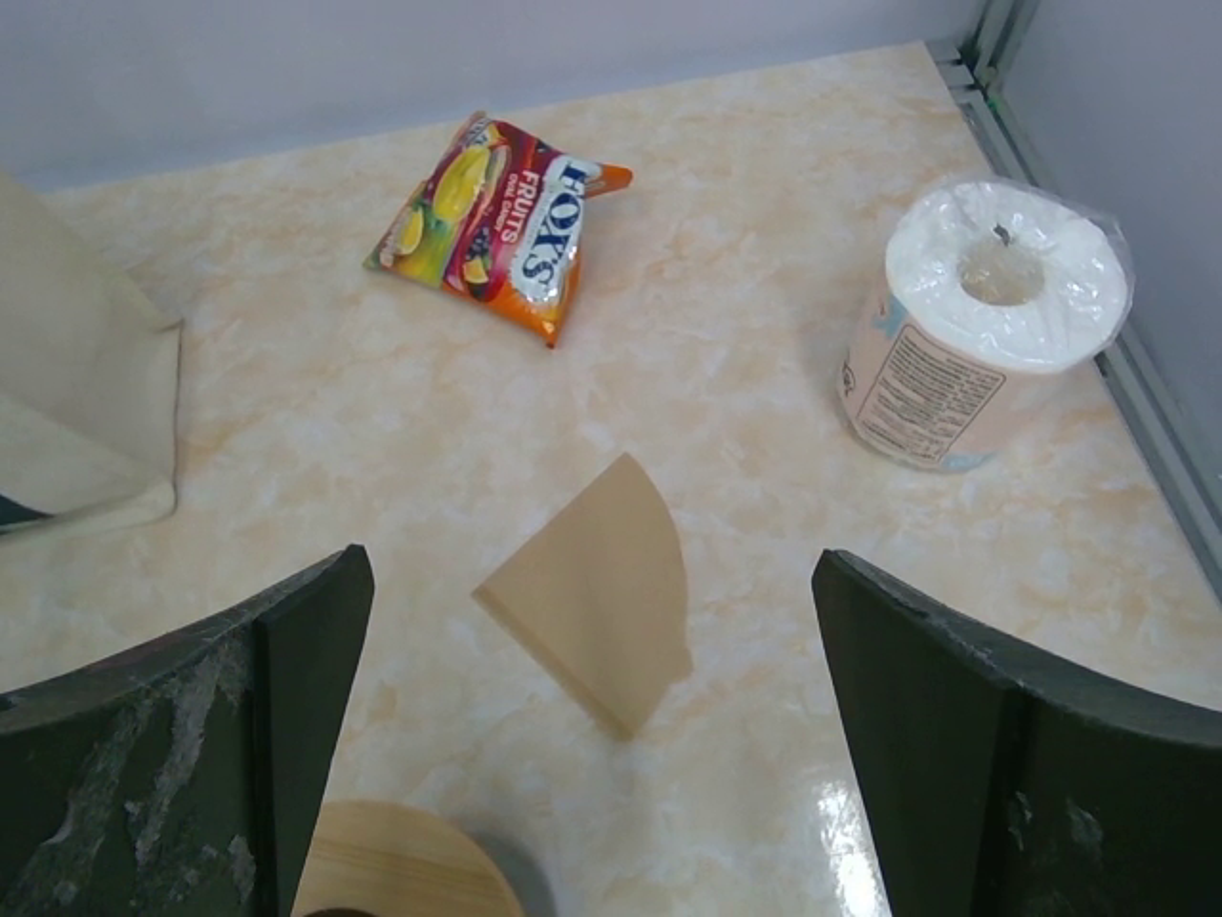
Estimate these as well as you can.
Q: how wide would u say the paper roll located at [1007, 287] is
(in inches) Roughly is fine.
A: I'd say 3 in.
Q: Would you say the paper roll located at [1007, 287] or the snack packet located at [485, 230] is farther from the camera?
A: The snack packet, I'd say.
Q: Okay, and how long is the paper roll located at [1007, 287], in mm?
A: It's 143 mm long.
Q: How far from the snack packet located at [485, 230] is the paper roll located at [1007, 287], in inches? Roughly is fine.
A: Looks like 12 in.
